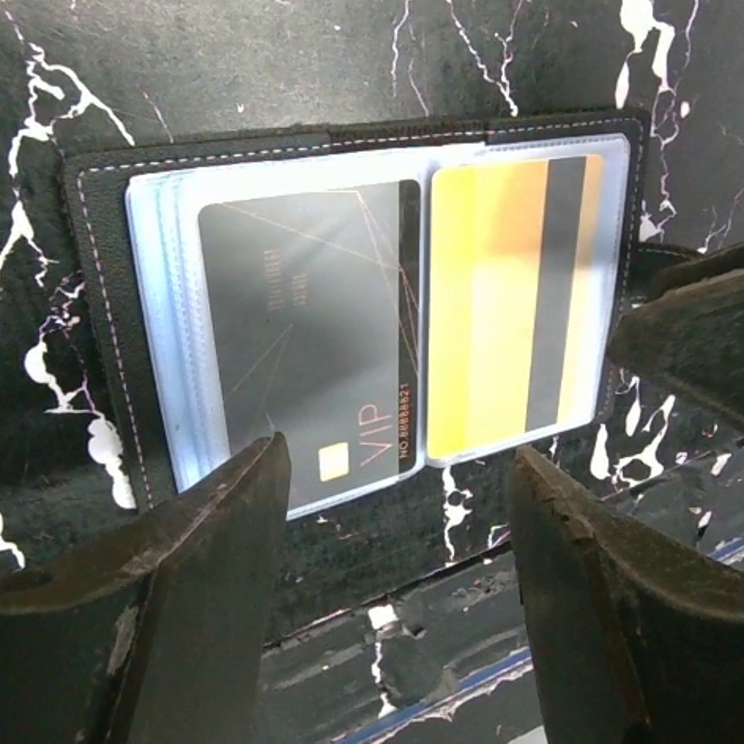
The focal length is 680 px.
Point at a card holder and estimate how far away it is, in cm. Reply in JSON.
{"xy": [358, 286], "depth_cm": 16.7}
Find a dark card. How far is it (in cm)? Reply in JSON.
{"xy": [311, 254], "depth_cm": 15.8}
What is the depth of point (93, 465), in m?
0.170
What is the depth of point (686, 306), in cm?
13.6
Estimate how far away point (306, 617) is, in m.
0.226
